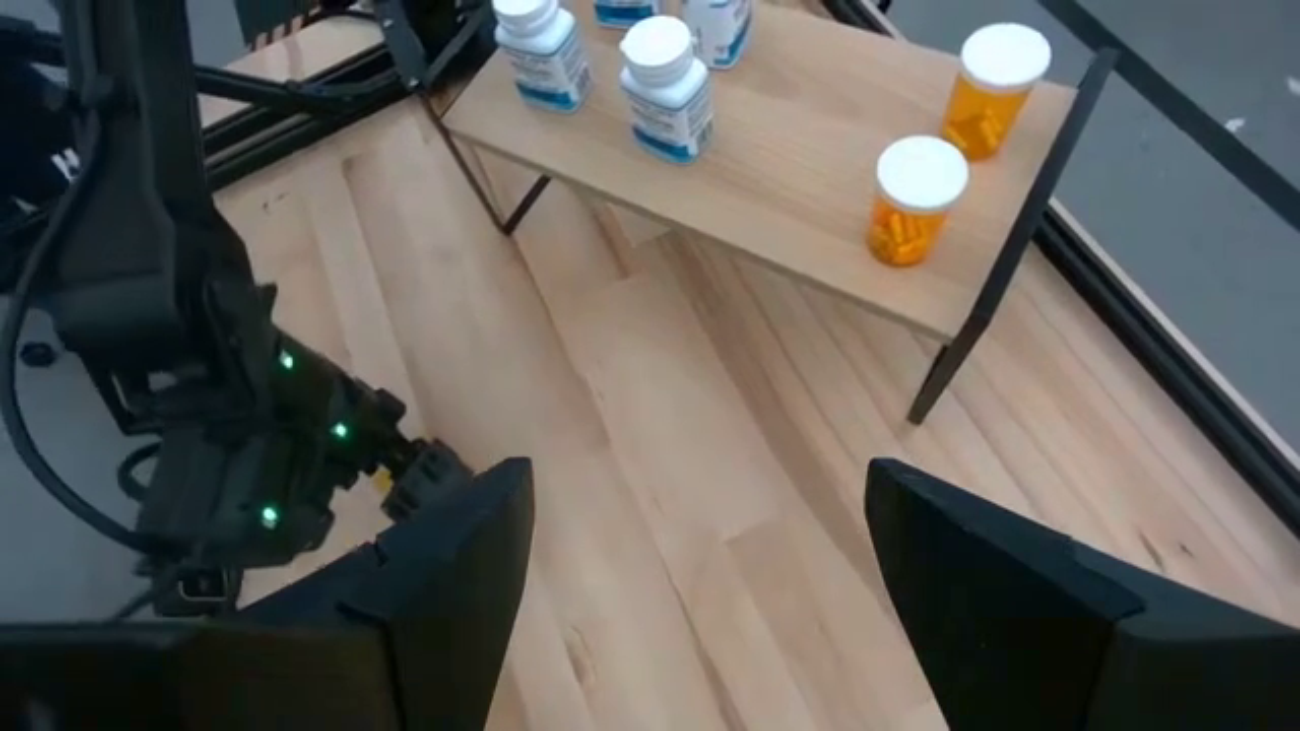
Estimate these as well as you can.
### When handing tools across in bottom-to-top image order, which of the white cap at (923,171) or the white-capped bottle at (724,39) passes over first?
the white cap

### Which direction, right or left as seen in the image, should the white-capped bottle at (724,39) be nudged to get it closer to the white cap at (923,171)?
right

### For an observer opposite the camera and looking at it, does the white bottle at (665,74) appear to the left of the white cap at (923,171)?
no

